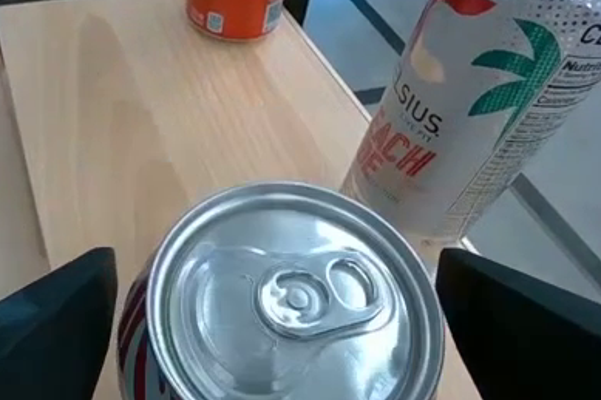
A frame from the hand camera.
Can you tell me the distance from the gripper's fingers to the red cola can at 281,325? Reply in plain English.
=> The Euclidean distance from the gripper fingertips to the red cola can at 281,325 is 0.9in.
